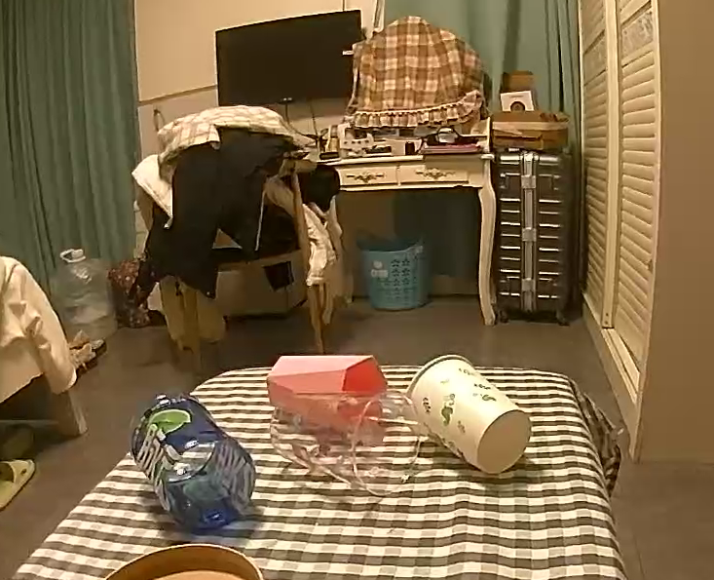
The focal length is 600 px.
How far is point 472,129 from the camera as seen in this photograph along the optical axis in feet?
8.38

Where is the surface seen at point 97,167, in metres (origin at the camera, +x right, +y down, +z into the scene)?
(-1.537, -0.808, 3.343)

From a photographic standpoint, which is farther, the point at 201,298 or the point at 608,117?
the point at 201,298

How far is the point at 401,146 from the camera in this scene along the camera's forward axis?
2.50 m

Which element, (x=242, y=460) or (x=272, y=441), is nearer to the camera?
(x=242, y=460)

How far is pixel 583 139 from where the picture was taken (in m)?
2.53

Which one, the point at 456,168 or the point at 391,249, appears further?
the point at 391,249

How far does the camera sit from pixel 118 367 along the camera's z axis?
93.92 inches

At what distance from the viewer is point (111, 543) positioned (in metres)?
0.37

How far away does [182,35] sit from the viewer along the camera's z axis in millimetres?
2980

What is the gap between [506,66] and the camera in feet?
8.57

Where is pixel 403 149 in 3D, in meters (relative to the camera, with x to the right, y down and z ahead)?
(0.183, -0.597, 2.487)

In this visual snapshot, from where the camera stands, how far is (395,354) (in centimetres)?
220.8

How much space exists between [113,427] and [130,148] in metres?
2.01

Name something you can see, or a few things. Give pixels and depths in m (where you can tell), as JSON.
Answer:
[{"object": "blue bottle", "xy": [191, 462], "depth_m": 0.362}, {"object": "clear glass jug", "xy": [355, 443]}, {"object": "tipped white paper cup", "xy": [471, 425], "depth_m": 0.408}, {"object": "pink box", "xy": [325, 381], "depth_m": 0.497}]

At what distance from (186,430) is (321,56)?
2686 mm

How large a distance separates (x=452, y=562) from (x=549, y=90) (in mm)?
2648

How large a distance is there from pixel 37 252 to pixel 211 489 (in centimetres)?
378.0
